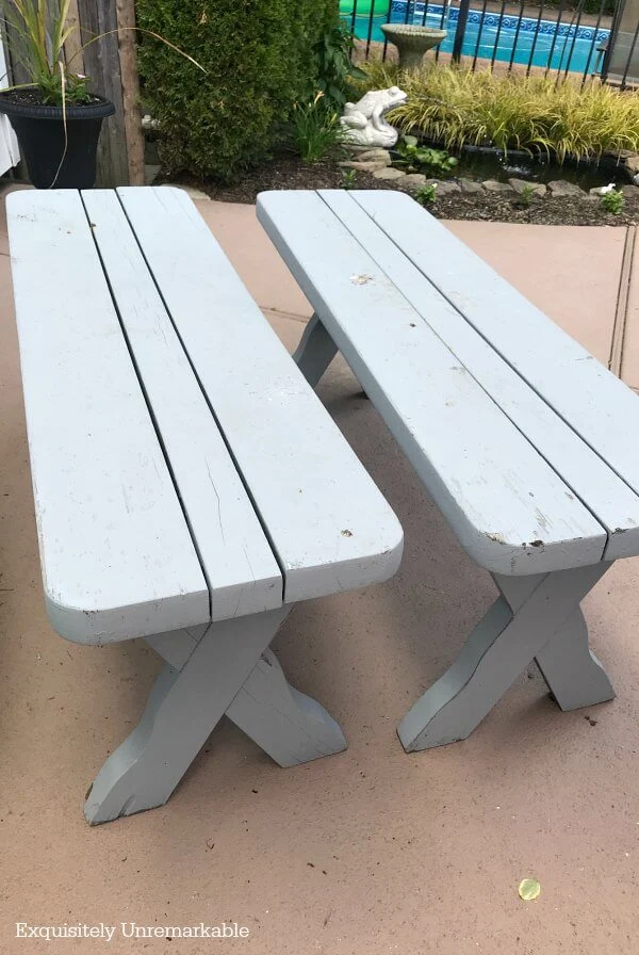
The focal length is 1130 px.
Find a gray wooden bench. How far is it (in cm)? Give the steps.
Pixel: (178, 478)
Endpoints: (105, 192), (280, 763)
Size in the image = sqrt((280 - 105)^2 + (763 - 192)^2) = 597 px
Actual size ≈ 77.9 cm
Distance from the camera = focal length * actual size / size in the image = 1130 * 77.9 / 597 = 147.4 cm
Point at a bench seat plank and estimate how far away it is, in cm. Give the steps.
Pixel: (93, 443)
Endpoints: (38, 191), (137, 635)
Size in the image = sqrt((137 - 38)^2 + (635 - 191)^2) = 455 px
Actual size ≈ 56.5 cm
Distance from the camera = focal length * actual size / size in the image = 1130 * 56.5 / 455 = 140.3 cm
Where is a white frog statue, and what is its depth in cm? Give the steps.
Pixel: (372, 118)
Endpoints: (351, 142), (398, 87)
Size in the image = sqrt((398 - 351)^2 + (142 - 87)^2) = 72 px
Actual size ≈ 29.4 cm
Distance from the camera = focal length * actual size / size in the image = 1130 * 29.4 / 72 = 461.4 cm
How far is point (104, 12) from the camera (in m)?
3.32
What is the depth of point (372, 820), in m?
1.59
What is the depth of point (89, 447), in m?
1.42
